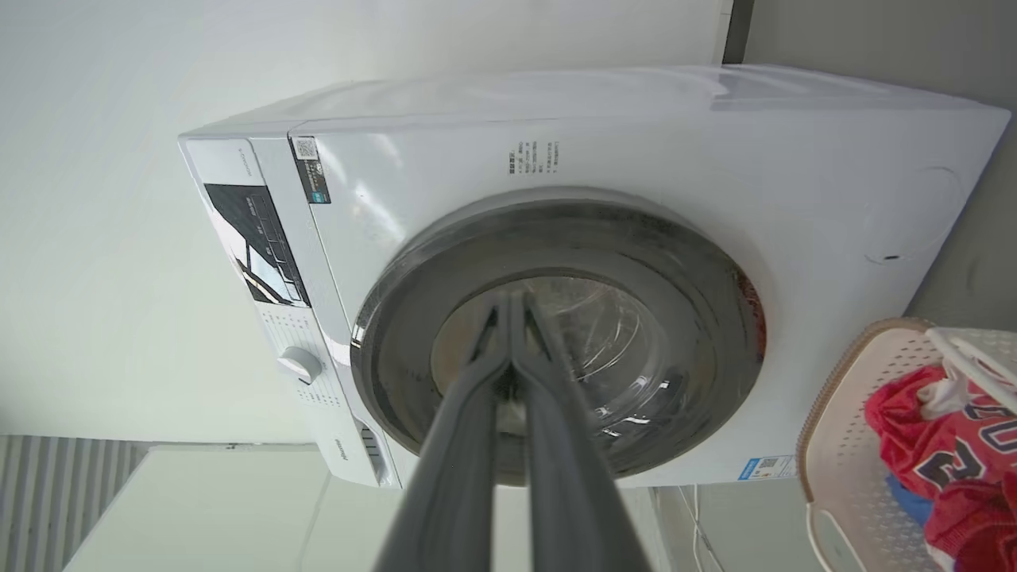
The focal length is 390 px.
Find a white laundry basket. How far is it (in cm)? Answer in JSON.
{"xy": [842, 469], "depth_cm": 49.7}
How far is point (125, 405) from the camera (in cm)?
158.0
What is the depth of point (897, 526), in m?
0.45
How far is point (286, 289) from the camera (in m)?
0.47
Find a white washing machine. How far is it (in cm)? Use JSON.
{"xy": [715, 207], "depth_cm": 39.5}
